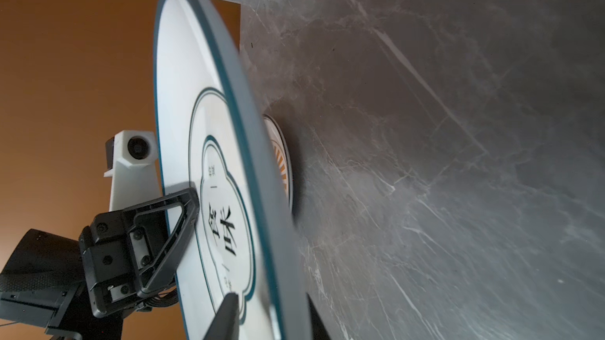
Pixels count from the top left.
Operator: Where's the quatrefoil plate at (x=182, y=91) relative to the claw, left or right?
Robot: left
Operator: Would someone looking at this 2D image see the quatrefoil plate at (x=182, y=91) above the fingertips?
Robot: yes
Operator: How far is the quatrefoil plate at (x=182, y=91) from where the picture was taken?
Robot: 6.6 inches
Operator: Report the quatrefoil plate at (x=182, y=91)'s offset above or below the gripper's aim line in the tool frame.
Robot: up 1.8 inches
